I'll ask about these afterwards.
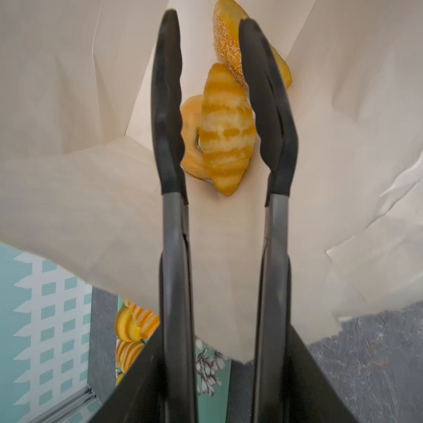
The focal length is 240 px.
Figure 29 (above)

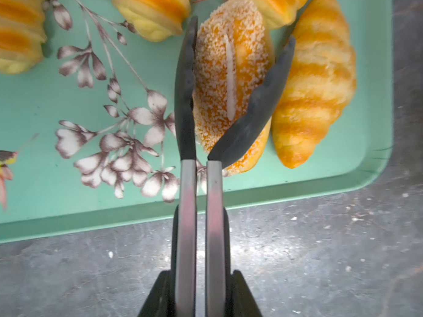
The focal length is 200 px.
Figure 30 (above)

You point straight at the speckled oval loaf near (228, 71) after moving 1.9 centimeters to the right and 8.1 centimeters up.
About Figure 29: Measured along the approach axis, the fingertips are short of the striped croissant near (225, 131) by 20.8 centimeters.
